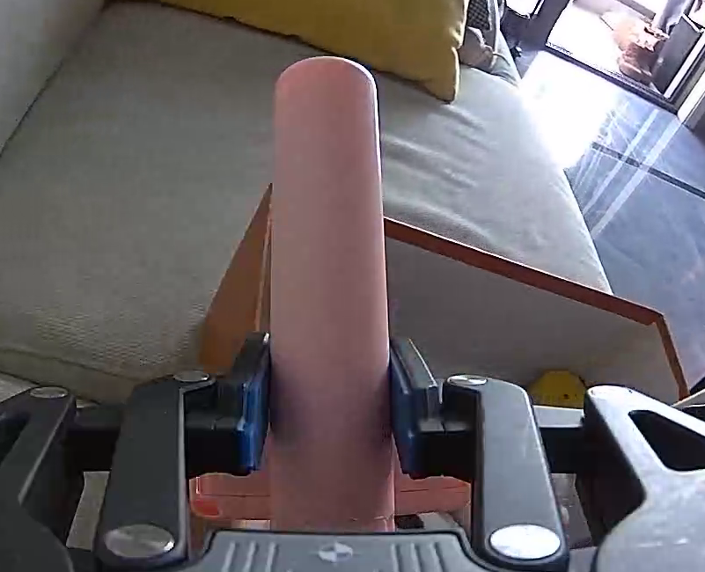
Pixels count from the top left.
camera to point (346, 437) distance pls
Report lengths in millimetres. About 123 mm.
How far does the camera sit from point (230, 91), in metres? Depth: 0.598 m.
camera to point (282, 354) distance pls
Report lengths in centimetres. The depth is 12.7 cm.
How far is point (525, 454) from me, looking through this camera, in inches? About 3.2 in.
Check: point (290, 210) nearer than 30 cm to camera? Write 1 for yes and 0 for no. 1
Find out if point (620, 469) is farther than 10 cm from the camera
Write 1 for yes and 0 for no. 0
